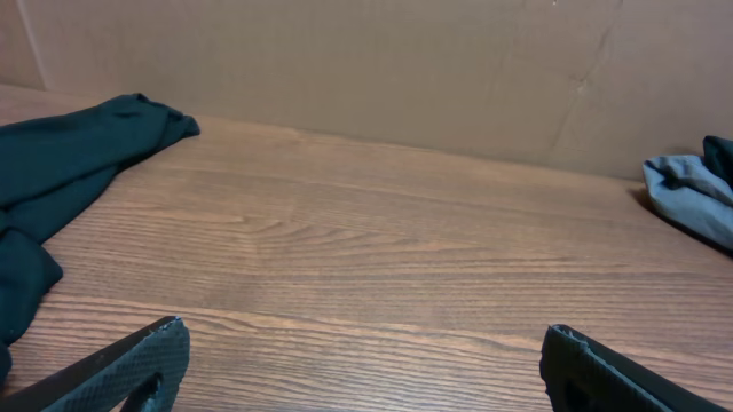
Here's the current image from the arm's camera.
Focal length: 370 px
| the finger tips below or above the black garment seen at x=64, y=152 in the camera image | below |
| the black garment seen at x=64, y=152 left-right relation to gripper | left |
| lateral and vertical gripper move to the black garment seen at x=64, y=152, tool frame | 0.31 m left; 0.04 m down |
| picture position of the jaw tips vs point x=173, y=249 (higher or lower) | lower |
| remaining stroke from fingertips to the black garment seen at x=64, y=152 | 0.29 m |
